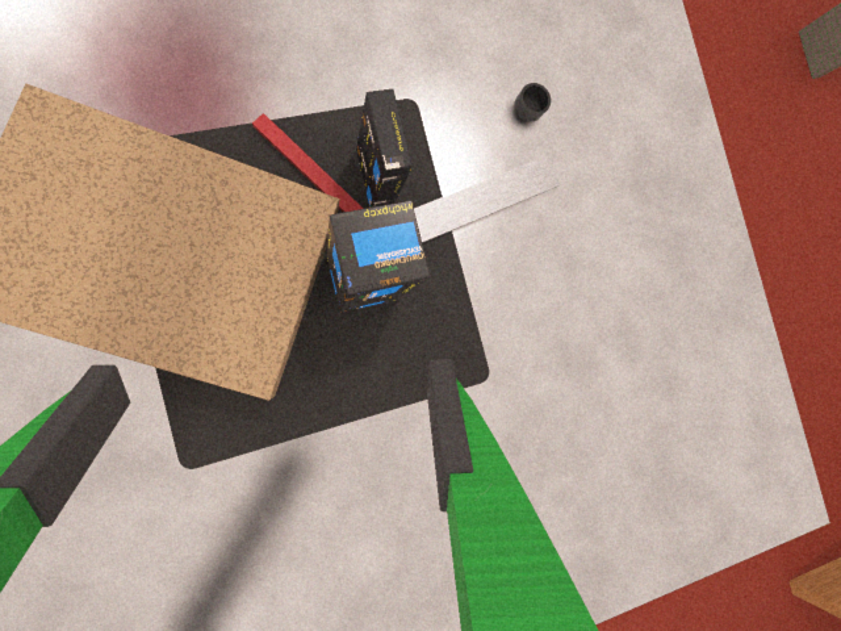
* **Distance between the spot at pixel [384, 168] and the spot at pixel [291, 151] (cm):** 12.6 cm
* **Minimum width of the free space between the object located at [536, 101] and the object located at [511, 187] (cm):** 3.8 cm
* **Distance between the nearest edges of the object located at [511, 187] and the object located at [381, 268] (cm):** 0.8 cm
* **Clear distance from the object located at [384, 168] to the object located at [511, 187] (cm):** 0.9 cm
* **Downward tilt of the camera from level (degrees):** 78°
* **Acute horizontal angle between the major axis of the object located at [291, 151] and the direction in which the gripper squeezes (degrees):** 43°
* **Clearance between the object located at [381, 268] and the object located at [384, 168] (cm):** 3.2 cm
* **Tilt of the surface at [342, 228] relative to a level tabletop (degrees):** 0°
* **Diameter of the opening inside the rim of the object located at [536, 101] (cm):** 2.6 cm
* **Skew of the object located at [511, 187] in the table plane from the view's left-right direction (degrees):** 25°
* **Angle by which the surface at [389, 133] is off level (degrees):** 0°
